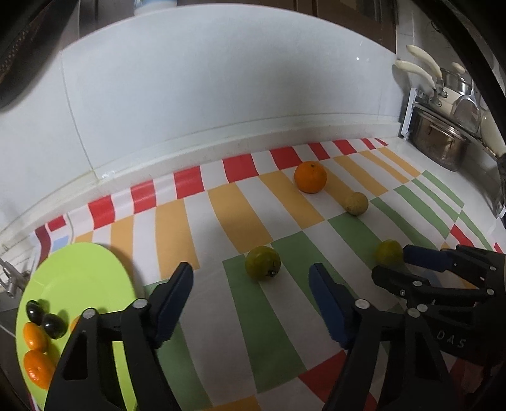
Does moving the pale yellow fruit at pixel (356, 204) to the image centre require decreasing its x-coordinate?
Yes.
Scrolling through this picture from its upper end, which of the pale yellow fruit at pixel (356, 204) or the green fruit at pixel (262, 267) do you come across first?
The pale yellow fruit.
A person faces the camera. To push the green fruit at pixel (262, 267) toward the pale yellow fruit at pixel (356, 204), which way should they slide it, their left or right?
Left.
